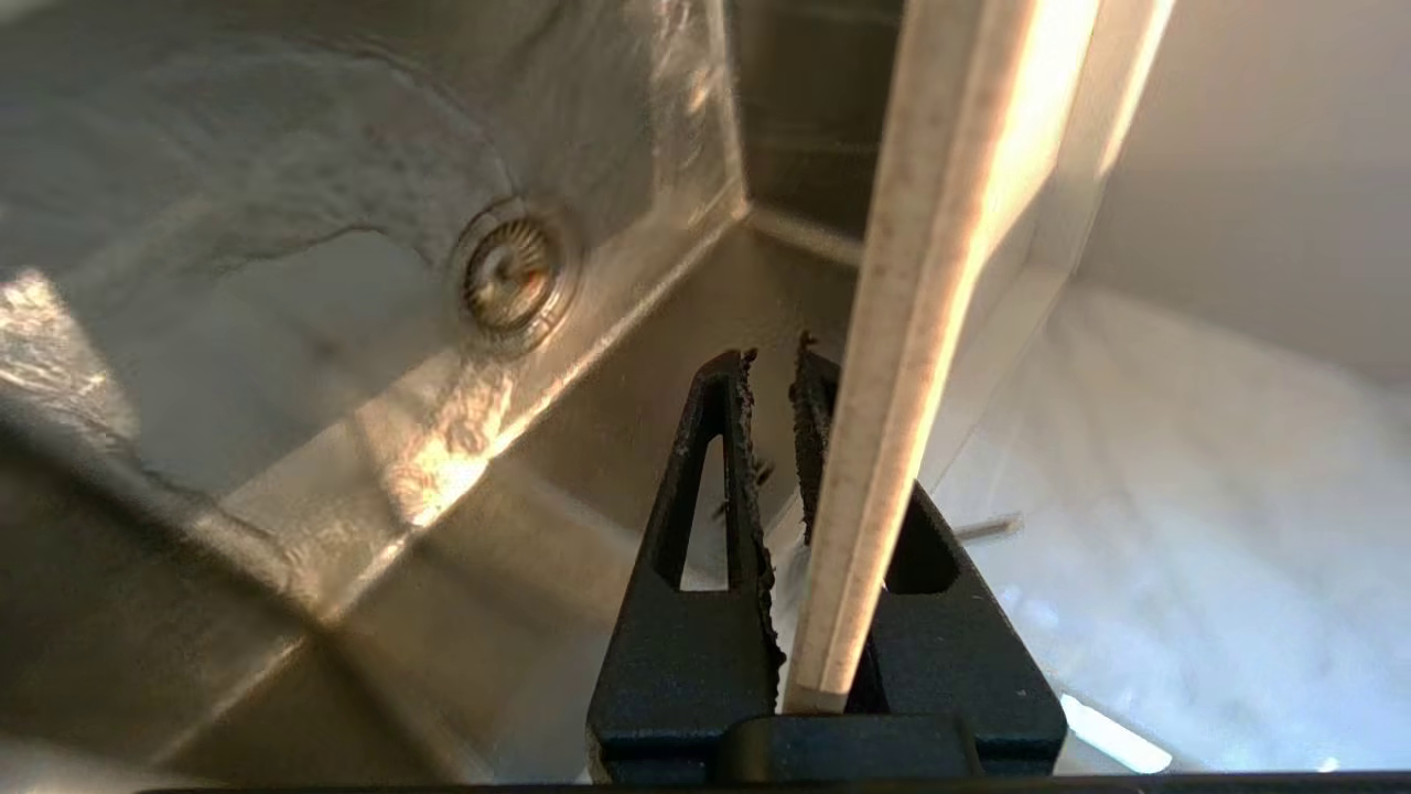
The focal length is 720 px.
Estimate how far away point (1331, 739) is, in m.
0.451
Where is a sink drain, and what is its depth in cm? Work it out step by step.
Location: (516, 255)
Opposite edges: (473, 324), (555, 221)
Apparent size = √((555 − 473)² + (324 − 221)²) = 132 px
Real size ≈ 9.0 cm
Distance from the camera = focal length × real size / apparent size = 720 × 9.0 / 132 = 49.1 cm
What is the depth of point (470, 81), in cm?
38.6
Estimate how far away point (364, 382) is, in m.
0.413
